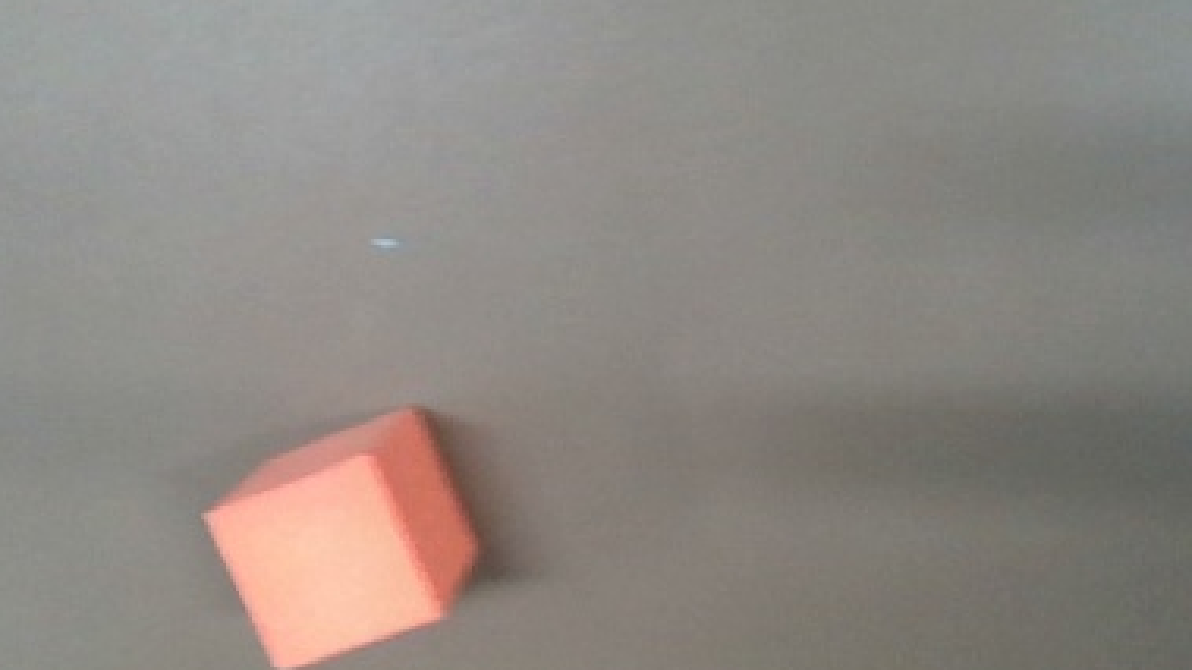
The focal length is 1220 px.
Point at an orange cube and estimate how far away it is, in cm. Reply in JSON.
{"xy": [347, 542], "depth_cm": 37.3}
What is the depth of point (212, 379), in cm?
43.6
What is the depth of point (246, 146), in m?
0.419
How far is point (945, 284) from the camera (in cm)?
39.8
